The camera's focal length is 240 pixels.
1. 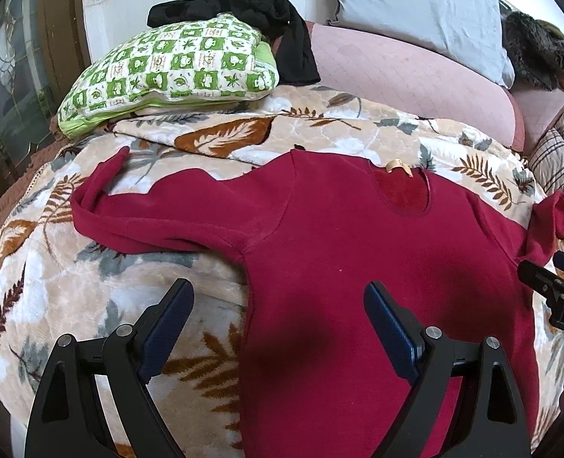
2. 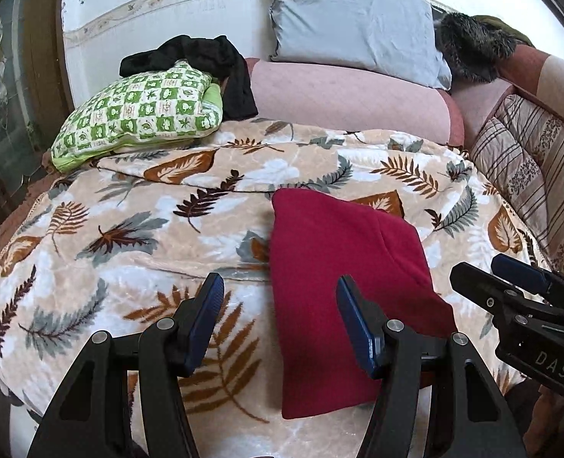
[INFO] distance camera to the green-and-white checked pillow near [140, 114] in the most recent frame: 43 cm.
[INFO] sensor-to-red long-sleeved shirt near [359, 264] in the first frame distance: 21 cm.
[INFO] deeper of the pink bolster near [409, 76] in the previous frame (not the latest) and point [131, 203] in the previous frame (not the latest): The pink bolster near [409, 76] in the previous frame (not the latest).
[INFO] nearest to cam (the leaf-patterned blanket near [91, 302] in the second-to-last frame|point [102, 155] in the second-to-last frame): The leaf-patterned blanket near [91, 302] in the second-to-last frame.
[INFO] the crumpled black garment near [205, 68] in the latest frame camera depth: 54 cm.
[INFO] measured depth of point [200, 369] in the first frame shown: 15 cm.
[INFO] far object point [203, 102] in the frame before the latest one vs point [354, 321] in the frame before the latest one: Point [203, 102] in the frame before the latest one.
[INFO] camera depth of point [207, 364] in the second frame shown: 20 cm.
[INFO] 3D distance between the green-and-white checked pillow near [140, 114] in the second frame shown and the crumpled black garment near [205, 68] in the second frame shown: 25 cm.
